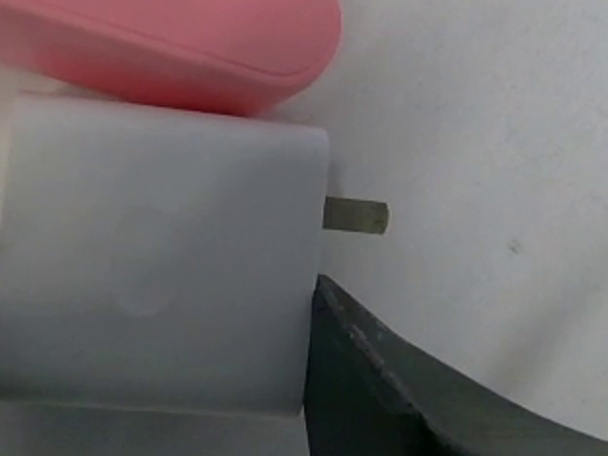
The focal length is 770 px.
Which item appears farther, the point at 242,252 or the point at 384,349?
the point at 242,252

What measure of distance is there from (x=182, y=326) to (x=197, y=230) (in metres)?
0.02

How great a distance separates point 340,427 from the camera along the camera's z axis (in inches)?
4.55

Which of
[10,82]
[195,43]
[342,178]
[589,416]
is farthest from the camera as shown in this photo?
[589,416]

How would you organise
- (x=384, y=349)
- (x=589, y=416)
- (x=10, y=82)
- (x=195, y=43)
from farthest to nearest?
1. (x=589, y=416)
2. (x=10, y=82)
3. (x=195, y=43)
4. (x=384, y=349)

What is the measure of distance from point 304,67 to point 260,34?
10 mm

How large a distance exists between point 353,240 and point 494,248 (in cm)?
3.4

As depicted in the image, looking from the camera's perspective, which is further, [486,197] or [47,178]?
[486,197]

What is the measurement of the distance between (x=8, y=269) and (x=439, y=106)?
0.344ft

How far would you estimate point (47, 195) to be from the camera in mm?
122

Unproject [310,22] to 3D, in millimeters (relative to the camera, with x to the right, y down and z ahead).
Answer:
(1, -37, 137)

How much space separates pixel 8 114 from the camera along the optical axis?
0.488 feet

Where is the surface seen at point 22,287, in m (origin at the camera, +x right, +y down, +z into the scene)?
(-0.046, 0.010, 0.121)

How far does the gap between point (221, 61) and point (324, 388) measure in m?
0.06

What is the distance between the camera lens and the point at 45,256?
12.2 centimetres

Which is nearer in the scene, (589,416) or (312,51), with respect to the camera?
(312,51)

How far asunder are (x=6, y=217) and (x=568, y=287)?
13.2cm

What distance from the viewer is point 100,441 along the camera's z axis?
0.512 feet

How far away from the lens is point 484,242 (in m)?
0.18

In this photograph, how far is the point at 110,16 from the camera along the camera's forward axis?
0.12 meters

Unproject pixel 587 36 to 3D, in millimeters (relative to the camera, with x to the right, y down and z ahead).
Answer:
(67, -46, 192)

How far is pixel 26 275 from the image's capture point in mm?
121

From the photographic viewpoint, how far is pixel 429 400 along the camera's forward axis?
0.09m
